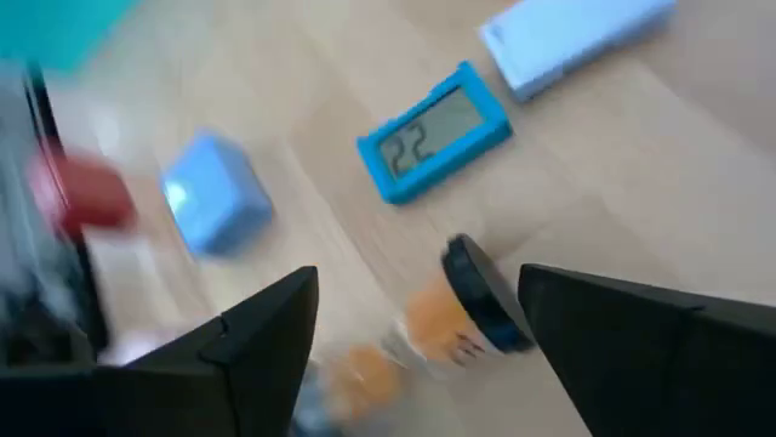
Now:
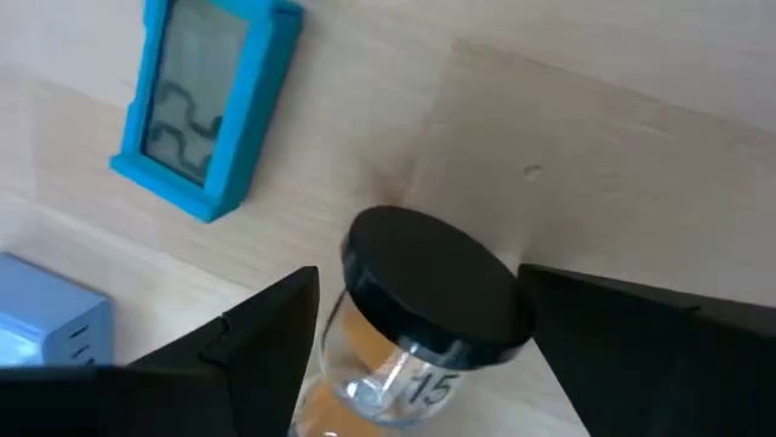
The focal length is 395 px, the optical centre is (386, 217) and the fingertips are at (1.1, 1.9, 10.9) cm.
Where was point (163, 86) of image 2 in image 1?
[414, 122]
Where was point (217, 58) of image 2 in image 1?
[453, 127]
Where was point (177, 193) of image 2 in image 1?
[381, 177]
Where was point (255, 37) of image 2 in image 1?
[481, 130]
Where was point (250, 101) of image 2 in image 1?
[454, 155]
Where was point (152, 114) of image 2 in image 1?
[397, 131]
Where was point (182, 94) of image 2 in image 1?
[421, 131]
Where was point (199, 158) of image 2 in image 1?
[403, 166]
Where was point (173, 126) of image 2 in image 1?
[403, 143]
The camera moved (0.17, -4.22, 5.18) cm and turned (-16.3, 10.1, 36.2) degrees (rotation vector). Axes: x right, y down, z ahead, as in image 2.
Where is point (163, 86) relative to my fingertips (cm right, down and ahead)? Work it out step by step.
Same point in image 1: (414, 122)
Lens distortion: small
Without the rotation = (414, 122) rotated by (16.3, -10.1, -36.2) degrees = (239, 21)
Disparity in x = 239 - 163 = 76 px
Pixels from centre = 239 - 386 = -147 px
Depth = (focal length × move right - pixels from centre × move ahead) / disparity = (395 × 0.17 - (-147) × 5.18) / 76 = (67.15 - (-761.46)) / 76 = 828.61 / 76 = 10.9 cm
Right of the camera = (x - centre x) × depth / focal length = (163 - 386) × 10.9 / 395 = -6.2 cm
Down from the camera = (y - centre y) × depth / focal length = (86 - 217) × 10.9 / 395 = -3.6 cm
From the fingertips = (right, down, depth) - fingertips = (-6.2, -3.6, 10.9) - (1.1, 1.9, 10.9) = (-7.3, -5.5, 0.0) cm
If I closed now, would that point be between the fingertips? no
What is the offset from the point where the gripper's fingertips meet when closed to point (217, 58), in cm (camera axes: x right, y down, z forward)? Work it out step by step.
Same point in image 1: (453, 127)
Lens distortion: small
Without the rotation = (453, 127) rotated by (16.3, -10.1, -36.2) degrees = (279, 1)
Disparity in x = 279 - 217 = 62 px
Pixels from centre = 279 - 386 = -107 px
Depth = (focal length × move right - pixels from centre × move ahead) / disparity = (395 × 0.17 - (-107) × 5.18) / 62 = (67.15 - (-554.26)) / 62 = 621.41 / 62 = 10.0 cm
Right of the camera = (x - centre x) × depth / focal length = (217 - 386) × 10.0 / 395 = -4.3 cm
Down from the camera = (y - centre y) × depth / focal length = (58 - 217) × 10.0 / 395 = -4.0 cm
From the fingertips = (right, down, depth) - fingertips = (-4.3, -4.0, 10.0) - (1.1, 1.9, 10.9) = (-5.4, -5.9, -0.9) cm
If I closed now, would that point be between the fingertips? no
